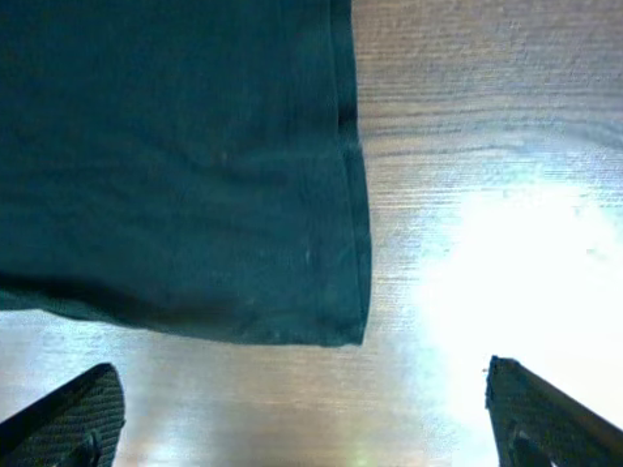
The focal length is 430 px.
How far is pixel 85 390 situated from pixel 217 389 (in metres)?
0.240

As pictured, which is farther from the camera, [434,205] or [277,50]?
[434,205]

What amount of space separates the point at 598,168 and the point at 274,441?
278 mm

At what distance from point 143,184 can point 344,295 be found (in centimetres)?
13.1

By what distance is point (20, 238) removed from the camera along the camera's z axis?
25.4 cm

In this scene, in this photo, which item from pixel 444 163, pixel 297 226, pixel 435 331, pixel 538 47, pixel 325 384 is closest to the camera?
pixel 538 47

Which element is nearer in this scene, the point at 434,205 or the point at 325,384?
the point at 434,205

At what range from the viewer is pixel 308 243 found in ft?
0.781

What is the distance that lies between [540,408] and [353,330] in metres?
0.191

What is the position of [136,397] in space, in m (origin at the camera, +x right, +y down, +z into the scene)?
(-0.133, 0.125, 0.315)

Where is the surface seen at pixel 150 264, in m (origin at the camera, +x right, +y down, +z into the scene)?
(-0.097, 0.019, 0.252)

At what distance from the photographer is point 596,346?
0.844ft

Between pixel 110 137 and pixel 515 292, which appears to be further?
pixel 515 292

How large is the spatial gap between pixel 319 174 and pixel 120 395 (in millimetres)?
149

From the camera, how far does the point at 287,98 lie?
0.202m

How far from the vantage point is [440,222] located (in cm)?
22.9

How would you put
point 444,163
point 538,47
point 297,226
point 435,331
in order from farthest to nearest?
point 435,331 → point 297,226 → point 444,163 → point 538,47

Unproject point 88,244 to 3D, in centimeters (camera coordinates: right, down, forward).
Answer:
(-13.6, 0.7, 25.1)

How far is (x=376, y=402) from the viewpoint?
294mm

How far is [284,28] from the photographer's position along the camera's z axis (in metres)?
0.188

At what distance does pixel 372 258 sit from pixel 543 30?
0.437 feet

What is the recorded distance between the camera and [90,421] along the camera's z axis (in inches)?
3.16

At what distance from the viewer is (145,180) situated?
22.9 cm
